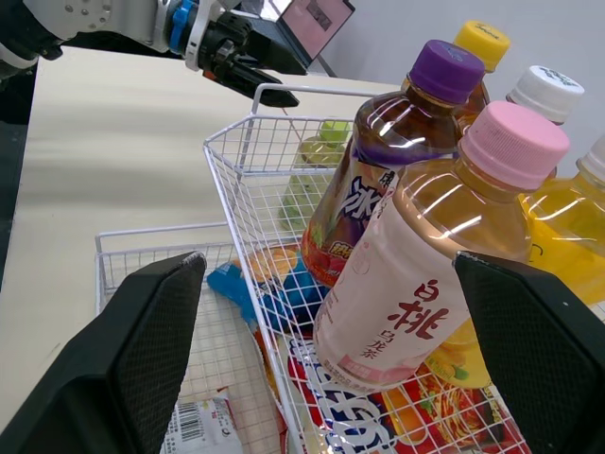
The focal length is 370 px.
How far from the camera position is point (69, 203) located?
396 millimetres

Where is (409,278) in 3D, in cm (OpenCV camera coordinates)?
(4.0, 1.9, 14.3)

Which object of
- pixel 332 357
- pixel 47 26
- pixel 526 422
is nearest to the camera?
pixel 526 422

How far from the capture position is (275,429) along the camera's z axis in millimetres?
303

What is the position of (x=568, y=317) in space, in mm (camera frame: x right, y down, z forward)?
(47, 16, 65)

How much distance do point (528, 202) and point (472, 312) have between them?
0.10 m

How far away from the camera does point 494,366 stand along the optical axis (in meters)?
0.08

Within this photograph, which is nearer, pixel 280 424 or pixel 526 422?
pixel 526 422

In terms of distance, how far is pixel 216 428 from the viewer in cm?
26.5

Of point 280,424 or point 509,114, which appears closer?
point 509,114

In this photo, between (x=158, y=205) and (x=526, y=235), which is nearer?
(x=526, y=235)

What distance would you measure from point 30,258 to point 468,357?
37.4cm

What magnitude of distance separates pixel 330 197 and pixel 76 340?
18.0 cm

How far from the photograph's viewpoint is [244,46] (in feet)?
1.18

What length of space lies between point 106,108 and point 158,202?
0.660 feet

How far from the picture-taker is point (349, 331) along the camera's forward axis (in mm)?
180

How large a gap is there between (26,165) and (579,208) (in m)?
0.51

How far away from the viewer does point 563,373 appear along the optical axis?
6.2 cm

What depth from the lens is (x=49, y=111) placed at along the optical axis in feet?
1.60

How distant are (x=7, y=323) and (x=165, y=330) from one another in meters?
0.31

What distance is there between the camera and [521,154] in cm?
11.8

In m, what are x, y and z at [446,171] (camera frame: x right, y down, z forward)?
(0.055, -0.022, 0.143)

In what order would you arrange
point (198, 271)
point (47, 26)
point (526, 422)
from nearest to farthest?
point (526, 422) → point (198, 271) → point (47, 26)
